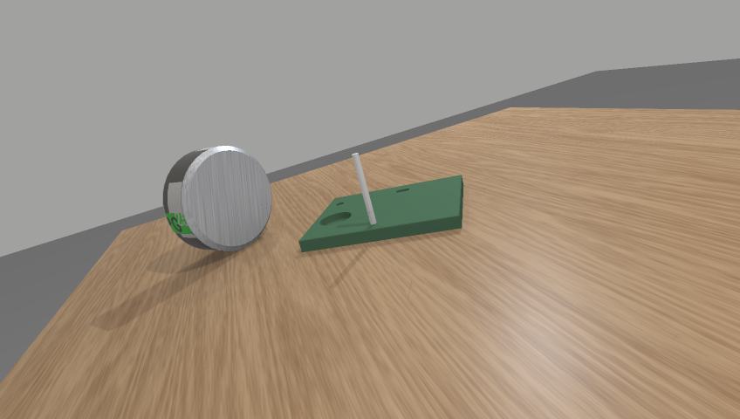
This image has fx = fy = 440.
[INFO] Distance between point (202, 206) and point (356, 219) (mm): 117
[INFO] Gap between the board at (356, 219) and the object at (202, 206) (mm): 48
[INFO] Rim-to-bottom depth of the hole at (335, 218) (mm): 5
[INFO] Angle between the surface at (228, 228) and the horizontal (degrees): 90
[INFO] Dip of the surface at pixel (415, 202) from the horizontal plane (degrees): 0
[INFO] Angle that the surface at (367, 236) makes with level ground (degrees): 90
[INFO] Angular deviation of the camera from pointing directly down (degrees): 72
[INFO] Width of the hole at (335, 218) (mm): 26
